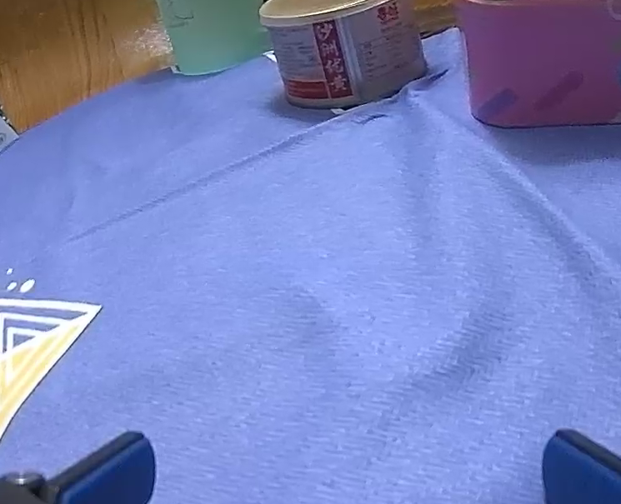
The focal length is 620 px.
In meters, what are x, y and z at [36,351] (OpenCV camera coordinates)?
(-0.114, 0.039, 0.236)

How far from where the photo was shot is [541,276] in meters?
0.201

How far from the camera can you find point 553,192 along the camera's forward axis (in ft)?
0.766

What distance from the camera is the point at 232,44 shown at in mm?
437

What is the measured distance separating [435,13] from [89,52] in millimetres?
299

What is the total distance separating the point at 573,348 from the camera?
0.175 meters

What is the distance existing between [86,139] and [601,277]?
0.337 metres

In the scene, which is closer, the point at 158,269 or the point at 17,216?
the point at 158,269

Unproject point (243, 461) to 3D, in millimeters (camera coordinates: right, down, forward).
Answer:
(-20, 61, 173)

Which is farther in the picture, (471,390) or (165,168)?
(165,168)

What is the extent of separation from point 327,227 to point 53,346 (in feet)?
0.401

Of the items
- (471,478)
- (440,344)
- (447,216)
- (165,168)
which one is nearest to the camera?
(471,478)

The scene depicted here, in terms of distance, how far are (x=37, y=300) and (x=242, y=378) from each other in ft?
0.402

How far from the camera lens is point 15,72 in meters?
0.489

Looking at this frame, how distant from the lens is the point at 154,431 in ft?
0.620

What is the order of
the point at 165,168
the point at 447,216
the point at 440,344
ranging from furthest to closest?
the point at 165,168
the point at 447,216
the point at 440,344

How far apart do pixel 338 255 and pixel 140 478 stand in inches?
5.08

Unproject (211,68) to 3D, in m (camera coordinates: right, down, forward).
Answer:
(-0.074, -0.136, 0.442)

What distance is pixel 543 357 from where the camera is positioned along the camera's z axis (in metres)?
0.176

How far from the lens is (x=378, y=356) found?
19.2cm

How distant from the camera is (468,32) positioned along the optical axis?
25.7 centimetres

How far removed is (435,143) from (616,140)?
84 mm

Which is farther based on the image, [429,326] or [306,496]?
[429,326]
